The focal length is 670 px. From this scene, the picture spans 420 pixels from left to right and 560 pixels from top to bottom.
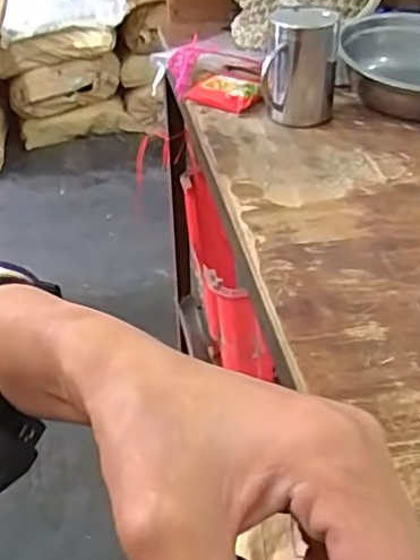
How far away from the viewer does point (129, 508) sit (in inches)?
6.83

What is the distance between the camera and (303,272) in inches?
22.84

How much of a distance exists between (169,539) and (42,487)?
1.294m

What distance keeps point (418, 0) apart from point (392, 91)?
20.63 inches

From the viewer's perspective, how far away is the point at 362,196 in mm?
683

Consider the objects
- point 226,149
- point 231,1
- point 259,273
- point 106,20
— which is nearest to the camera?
point 259,273

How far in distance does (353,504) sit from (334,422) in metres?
0.021

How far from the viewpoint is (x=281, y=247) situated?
0.611 metres

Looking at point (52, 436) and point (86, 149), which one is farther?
point (86, 149)

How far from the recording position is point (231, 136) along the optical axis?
31.79 inches

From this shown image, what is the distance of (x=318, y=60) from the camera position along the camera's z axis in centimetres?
81.4

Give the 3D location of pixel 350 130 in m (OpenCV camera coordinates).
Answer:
(0.169, -0.180, 0.810)

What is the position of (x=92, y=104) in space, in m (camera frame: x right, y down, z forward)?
(-0.488, -0.725, 2.773)

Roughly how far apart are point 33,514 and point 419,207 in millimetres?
1010

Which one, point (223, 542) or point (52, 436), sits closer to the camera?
point (223, 542)

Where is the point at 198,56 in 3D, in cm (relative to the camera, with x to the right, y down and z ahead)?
(-1.7, -31.5, 94.7)

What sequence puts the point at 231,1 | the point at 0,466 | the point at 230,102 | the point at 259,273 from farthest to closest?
the point at 231,1 → the point at 230,102 → the point at 259,273 → the point at 0,466

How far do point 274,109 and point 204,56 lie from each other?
20.1cm

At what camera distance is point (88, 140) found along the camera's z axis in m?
2.825

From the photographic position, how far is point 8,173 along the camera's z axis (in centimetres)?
259.0

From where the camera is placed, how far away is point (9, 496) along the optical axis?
4.420 ft

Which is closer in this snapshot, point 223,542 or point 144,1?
point 223,542
